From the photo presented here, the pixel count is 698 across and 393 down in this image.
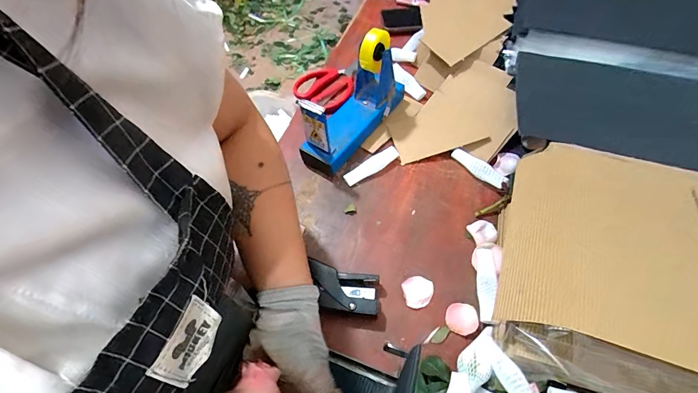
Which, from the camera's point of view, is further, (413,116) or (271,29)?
(271,29)

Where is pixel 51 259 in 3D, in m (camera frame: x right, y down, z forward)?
(-0.129, 0.027, 0.154)

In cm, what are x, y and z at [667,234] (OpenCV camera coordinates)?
(40.7, 4.8, 45.2)

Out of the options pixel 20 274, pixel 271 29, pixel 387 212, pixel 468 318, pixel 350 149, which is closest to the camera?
pixel 20 274

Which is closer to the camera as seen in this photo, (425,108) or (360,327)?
(360,327)

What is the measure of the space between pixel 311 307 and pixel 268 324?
1.69 inches

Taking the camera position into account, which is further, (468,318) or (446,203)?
(446,203)

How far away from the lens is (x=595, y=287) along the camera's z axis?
542 millimetres

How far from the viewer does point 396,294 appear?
43.7cm

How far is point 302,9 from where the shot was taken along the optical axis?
2.382m

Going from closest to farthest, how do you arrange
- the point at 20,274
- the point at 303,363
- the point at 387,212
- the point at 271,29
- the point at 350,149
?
1. the point at 20,274
2. the point at 303,363
3. the point at 387,212
4. the point at 350,149
5. the point at 271,29

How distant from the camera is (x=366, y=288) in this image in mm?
419

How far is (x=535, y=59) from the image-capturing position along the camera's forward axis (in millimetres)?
572

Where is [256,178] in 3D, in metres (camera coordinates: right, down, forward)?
(-0.090, -0.017, 0.345)

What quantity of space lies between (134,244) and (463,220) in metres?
0.405

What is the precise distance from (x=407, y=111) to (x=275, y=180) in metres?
0.320

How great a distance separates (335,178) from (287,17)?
2124 mm

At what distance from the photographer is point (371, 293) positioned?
1.363 ft

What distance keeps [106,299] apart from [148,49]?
0.417 ft

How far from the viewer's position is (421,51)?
648mm

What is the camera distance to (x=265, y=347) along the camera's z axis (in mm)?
319

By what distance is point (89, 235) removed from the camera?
16.5 cm

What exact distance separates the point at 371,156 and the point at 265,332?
0.307 meters
